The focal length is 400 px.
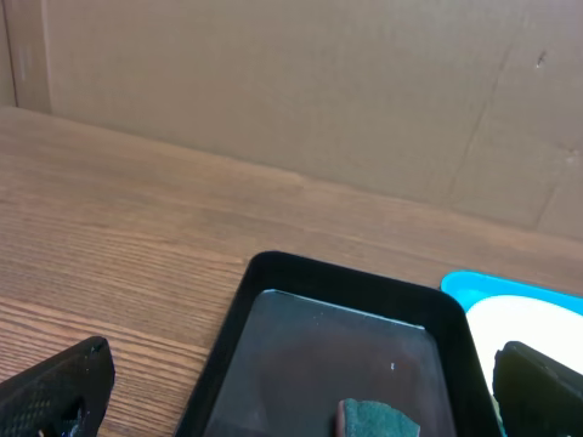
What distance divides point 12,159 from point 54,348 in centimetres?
33.8

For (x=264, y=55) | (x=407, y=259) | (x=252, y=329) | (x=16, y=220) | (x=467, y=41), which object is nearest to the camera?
(x=252, y=329)

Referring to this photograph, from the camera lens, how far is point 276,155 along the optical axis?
62.7 cm

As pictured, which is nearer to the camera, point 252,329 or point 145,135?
point 252,329

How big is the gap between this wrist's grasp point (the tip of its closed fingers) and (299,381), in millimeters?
212

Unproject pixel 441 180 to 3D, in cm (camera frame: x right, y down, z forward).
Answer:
(23.1, -5.9, 59.8)

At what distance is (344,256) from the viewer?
447 millimetres

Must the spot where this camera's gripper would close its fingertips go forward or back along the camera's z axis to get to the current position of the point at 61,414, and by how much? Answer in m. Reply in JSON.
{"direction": "back", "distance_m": 0.017}

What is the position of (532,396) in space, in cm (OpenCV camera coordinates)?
(5.0, 3.7, 7.9)

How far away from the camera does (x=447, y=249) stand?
0.501 meters

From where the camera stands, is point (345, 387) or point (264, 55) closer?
point (345, 387)

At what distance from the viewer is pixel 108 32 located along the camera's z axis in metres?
0.584

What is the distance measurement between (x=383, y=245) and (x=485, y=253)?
147 millimetres

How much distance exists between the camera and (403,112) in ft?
1.848

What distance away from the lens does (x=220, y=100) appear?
23.67 inches

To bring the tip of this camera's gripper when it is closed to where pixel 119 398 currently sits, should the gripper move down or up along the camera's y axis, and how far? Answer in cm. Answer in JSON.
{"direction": "down", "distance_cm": 8.3}

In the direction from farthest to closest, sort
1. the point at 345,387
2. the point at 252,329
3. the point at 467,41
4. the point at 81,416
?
the point at 467,41
the point at 252,329
the point at 345,387
the point at 81,416

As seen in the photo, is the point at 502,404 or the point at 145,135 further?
the point at 145,135

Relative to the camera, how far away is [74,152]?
0.558m

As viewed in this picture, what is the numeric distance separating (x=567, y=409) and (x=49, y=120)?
74.4 centimetres

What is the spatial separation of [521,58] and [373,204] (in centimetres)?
27.4

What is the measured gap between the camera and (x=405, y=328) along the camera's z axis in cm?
35.7

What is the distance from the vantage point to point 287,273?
361 mm

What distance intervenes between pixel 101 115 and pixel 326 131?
1.201 feet

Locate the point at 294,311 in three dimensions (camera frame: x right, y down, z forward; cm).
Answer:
(0.3, 8.3, 35.4)

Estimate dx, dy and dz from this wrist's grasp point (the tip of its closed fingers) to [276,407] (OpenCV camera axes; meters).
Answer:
(-0.013, 0.095, 0.174)

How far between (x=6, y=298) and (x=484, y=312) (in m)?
0.408
